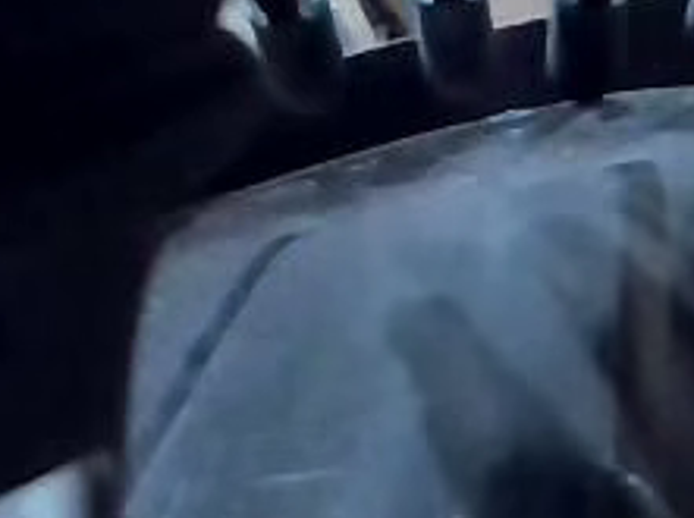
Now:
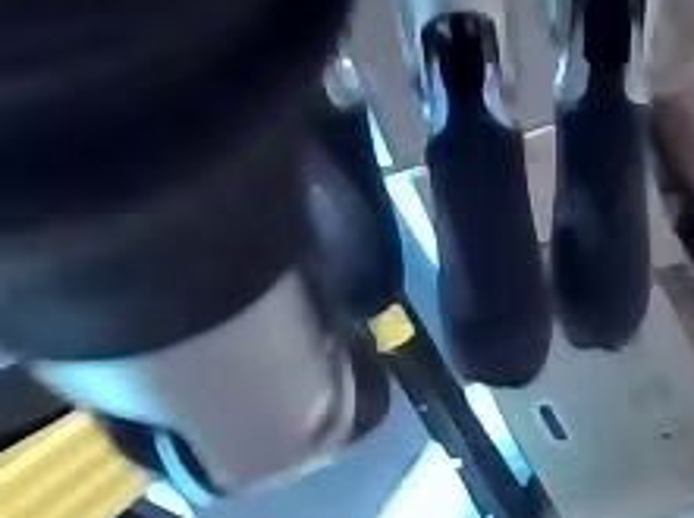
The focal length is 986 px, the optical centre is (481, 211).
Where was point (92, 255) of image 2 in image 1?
on the gripper
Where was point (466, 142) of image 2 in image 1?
moved
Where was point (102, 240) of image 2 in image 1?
on the gripper
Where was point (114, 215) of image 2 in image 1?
on the gripper
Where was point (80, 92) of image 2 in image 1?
on the gripper
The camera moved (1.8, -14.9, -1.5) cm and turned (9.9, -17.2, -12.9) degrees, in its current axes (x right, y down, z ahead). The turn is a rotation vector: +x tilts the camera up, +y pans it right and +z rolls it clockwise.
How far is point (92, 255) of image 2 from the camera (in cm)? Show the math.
Match in image 1: it moves with the camera, so can't triangulate
Estimated depth ≈ 6.9 cm
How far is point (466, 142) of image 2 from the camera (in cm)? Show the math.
Match in image 1: it moved, so can't triangulate
Estimated depth ≈ 14.2 cm
